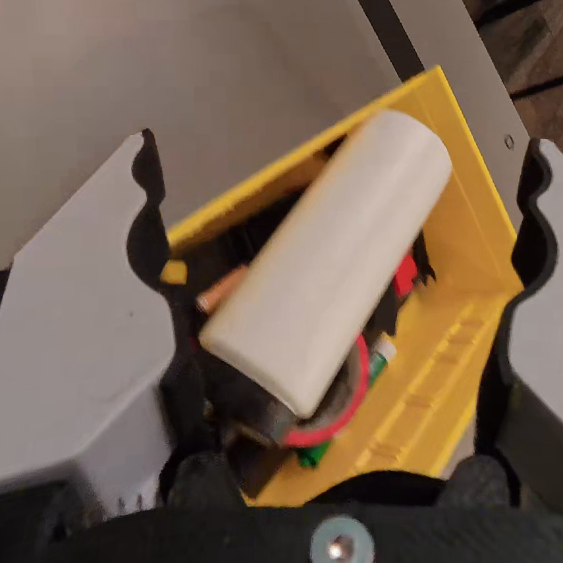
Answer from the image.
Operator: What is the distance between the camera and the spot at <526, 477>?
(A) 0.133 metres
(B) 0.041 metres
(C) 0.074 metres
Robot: C
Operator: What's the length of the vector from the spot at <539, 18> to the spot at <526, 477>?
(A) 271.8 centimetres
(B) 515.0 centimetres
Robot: A
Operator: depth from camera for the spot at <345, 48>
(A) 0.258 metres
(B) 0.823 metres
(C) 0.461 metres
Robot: C
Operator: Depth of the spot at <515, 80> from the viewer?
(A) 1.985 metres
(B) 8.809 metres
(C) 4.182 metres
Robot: A
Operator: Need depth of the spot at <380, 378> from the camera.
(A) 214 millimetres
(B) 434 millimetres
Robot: B
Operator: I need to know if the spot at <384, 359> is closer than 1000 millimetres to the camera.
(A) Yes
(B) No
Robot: A
